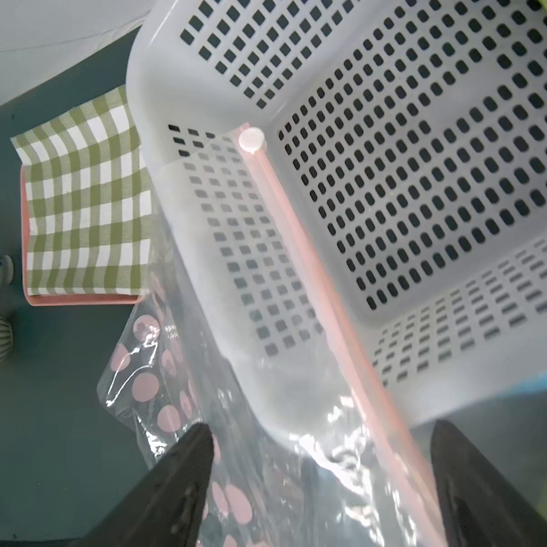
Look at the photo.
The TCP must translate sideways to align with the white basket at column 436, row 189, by 8.2 centimetres to the right.
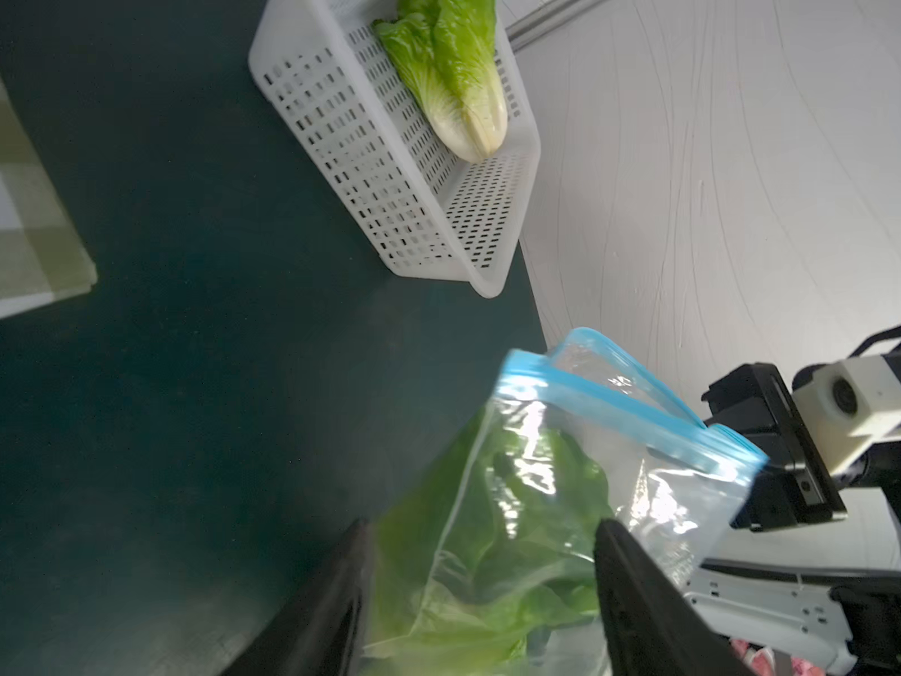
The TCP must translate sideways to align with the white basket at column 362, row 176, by 9.1 centimetres to the left.
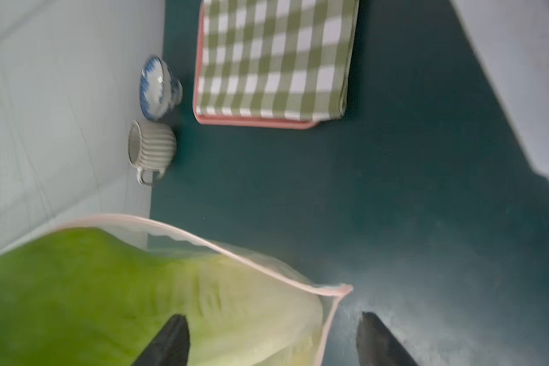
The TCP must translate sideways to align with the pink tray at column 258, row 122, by 1.4 centimetres to the left.
